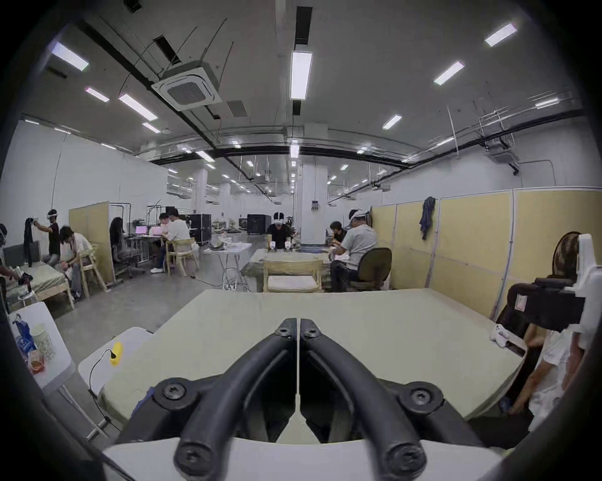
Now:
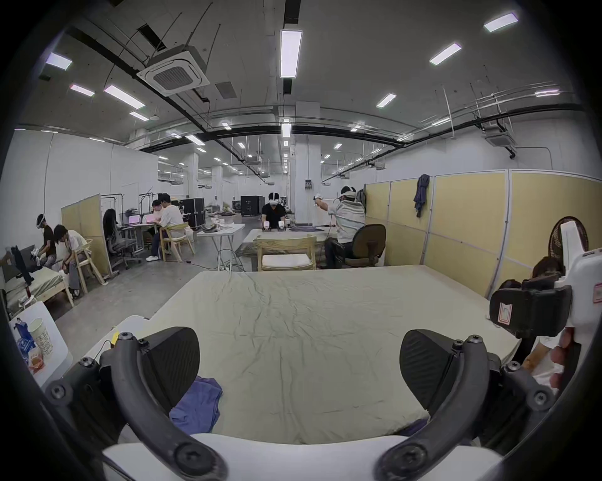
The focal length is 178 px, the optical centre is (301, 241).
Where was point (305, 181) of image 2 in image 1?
[311, 202]
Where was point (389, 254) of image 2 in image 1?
[395, 277]
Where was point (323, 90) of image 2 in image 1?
[331, 111]
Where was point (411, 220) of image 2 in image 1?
[417, 243]
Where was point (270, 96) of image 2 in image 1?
[280, 116]
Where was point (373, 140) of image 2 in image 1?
[379, 161]
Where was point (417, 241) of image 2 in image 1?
[422, 264]
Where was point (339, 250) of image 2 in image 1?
[344, 273]
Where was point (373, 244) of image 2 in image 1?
[378, 268]
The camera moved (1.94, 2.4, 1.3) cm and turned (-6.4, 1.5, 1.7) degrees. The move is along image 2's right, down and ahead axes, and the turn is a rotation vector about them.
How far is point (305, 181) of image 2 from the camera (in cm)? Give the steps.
Match in image 1: (311, 202)
Lens distortion: small
With the camera's turn undone = (311, 202) rotated by (6.4, -1.5, -1.7) degrees = (305, 180)
Parallax in y = 180 - 181 = -1 px, too small to triangulate
Depth ≈ 660.7 cm
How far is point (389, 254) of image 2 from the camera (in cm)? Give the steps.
Match in image 1: (395, 277)
Lens distortion: too large to triangulate
Depth ≈ 254.2 cm
